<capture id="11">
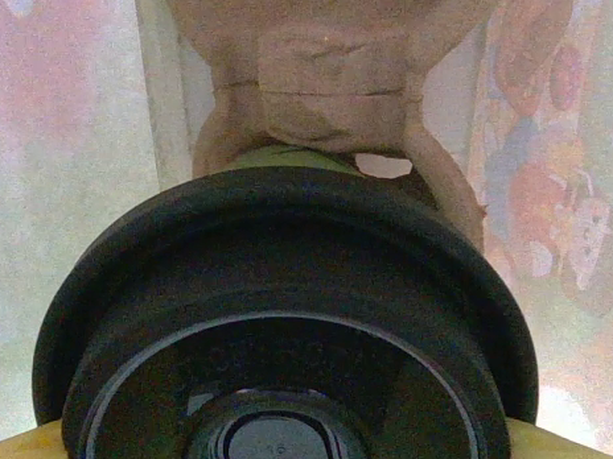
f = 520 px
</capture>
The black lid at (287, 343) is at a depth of 0.071 m.
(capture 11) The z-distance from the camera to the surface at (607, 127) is 0.192 m.
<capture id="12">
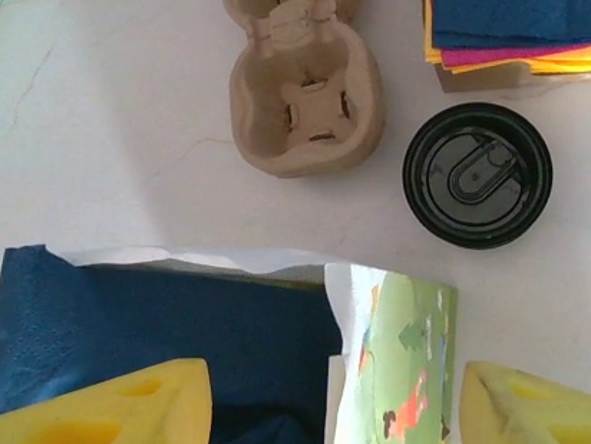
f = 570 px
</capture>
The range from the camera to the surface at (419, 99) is 0.423 m.
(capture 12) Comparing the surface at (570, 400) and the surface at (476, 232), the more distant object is the surface at (476, 232).
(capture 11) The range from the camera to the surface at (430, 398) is 0.073 m.
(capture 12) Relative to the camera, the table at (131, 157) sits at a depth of 0.519 m.
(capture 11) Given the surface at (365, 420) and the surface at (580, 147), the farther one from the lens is the surface at (580, 147).
